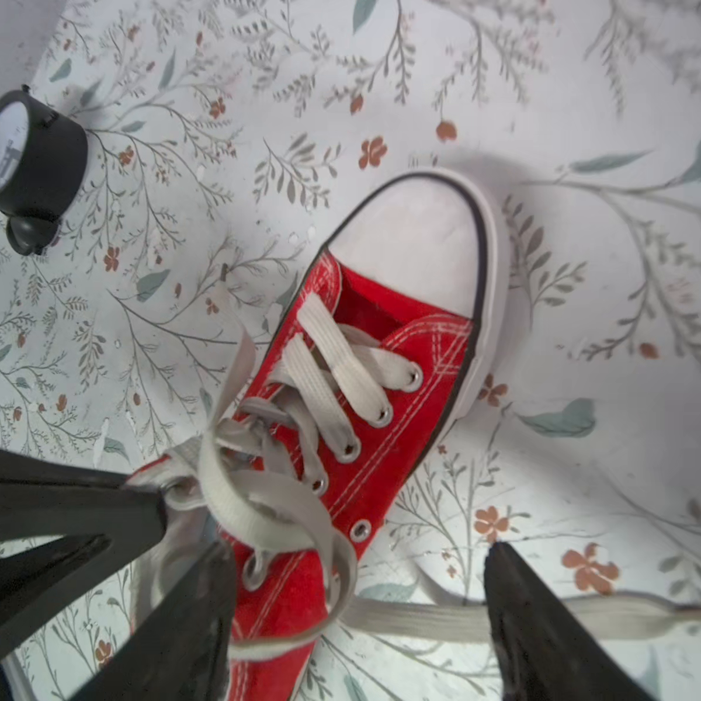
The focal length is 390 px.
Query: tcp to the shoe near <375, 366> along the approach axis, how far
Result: 56 mm.
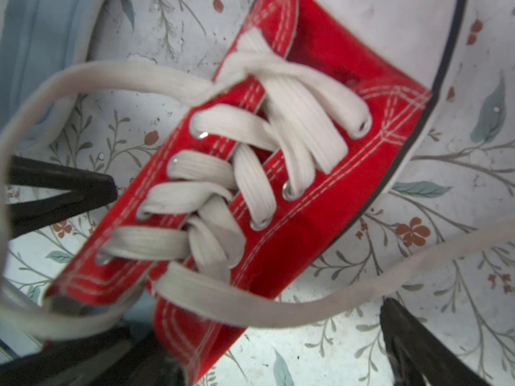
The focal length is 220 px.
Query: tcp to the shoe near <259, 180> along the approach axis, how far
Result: 9 mm.
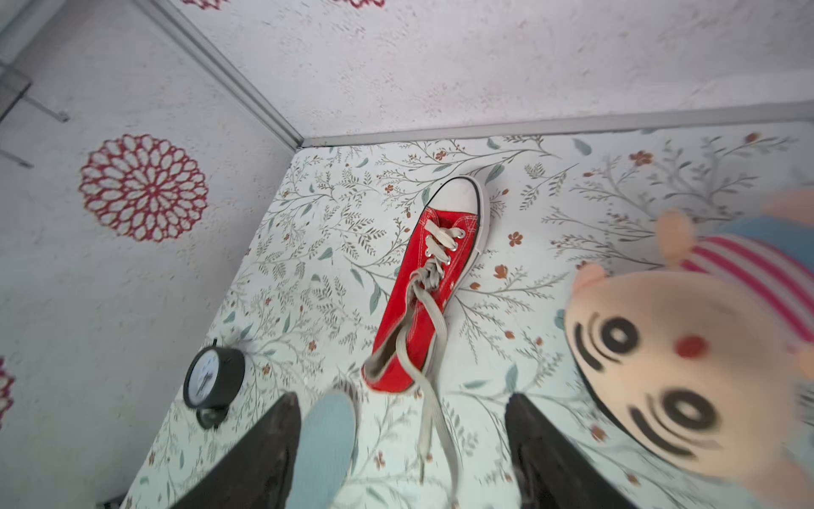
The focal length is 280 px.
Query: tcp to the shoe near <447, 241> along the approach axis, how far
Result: 220 mm.
